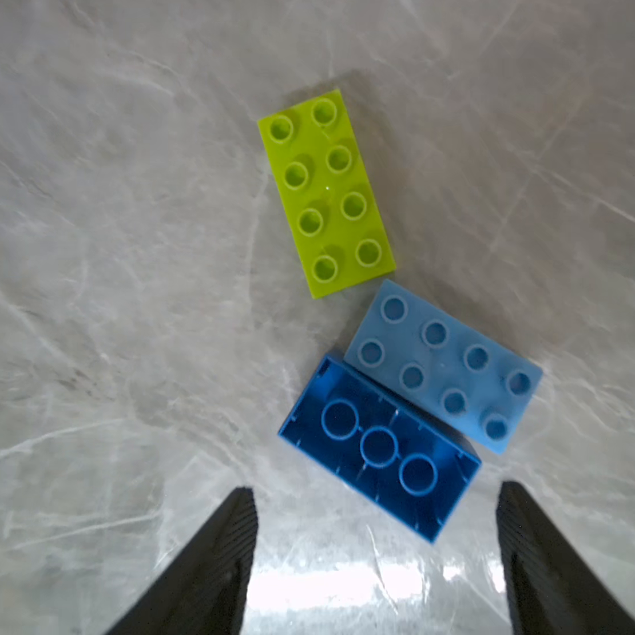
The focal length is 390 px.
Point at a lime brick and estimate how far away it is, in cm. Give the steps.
Location: (314, 157)
Endpoints: (283, 207), (367, 180)
Apparent size = √((367 - 283)² + (207 - 180)²) = 88 px
Actual size ≈ 3.1 cm
Depth = focal length · actual size / apparent size = 390 · 3.1 / 88 = 13.7 cm
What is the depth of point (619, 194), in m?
0.153
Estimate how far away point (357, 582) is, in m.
0.155
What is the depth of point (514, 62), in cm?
15.5
